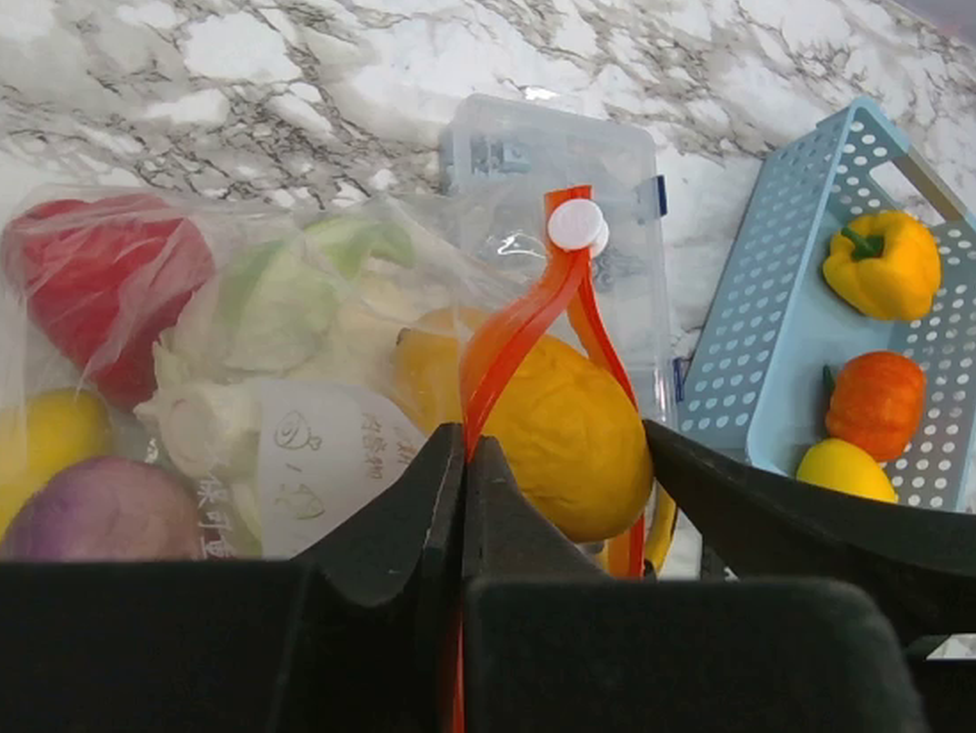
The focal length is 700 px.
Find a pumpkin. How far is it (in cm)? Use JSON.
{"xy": [877, 395], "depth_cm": 49.4}
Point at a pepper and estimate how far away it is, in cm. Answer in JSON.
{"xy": [882, 265], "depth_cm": 51.9}
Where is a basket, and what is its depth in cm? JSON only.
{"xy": [756, 401], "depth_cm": 40.3}
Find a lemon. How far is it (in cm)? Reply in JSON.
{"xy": [36, 440], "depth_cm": 27.3}
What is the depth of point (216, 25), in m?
0.360
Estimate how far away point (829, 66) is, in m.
0.619
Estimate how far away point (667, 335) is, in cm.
42.8
